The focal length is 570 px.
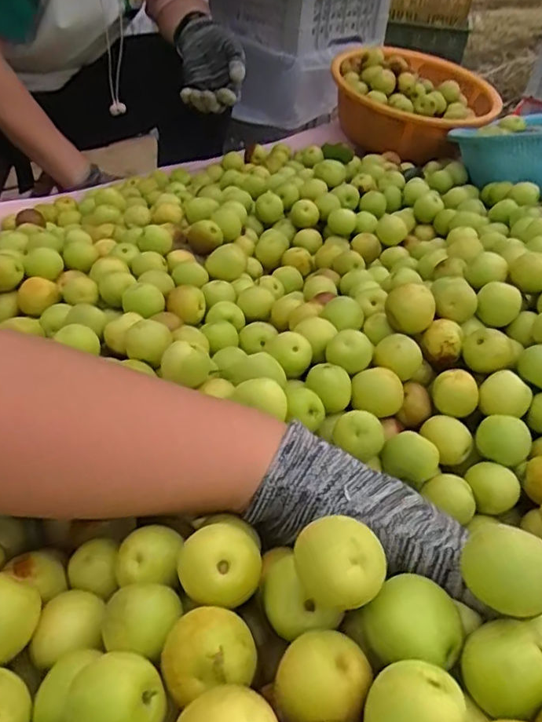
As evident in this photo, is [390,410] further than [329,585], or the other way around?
[390,410]

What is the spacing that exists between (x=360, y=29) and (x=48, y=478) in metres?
1.056

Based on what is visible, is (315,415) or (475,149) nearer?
(315,415)

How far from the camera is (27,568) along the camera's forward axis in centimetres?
25.6

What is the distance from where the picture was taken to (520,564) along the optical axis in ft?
0.632

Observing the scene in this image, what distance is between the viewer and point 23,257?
498 mm

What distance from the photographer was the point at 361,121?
813 millimetres

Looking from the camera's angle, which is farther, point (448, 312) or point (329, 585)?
point (448, 312)

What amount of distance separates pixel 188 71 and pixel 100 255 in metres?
0.359

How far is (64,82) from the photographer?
97.9 centimetres

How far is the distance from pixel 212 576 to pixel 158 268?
1.099ft

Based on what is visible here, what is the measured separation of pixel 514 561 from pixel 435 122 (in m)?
0.759

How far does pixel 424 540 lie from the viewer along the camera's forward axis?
225mm

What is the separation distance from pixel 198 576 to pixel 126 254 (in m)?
0.367

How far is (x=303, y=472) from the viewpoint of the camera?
253 mm

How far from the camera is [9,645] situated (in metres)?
0.223

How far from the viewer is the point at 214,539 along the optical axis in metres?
0.226

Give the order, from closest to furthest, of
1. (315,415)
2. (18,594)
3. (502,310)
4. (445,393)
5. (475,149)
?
(18,594) → (315,415) → (445,393) → (502,310) → (475,149)

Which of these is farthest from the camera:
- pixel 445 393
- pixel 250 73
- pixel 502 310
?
pixel 250 73

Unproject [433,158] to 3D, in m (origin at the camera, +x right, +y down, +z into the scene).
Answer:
(0.240, -0.301, 0.832)

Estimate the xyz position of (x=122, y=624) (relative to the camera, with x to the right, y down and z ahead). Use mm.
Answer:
(-57, 101, 220)

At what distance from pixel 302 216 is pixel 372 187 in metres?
0.108

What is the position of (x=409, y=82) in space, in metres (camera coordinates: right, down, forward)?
(0.202, -0.405, 0.815)
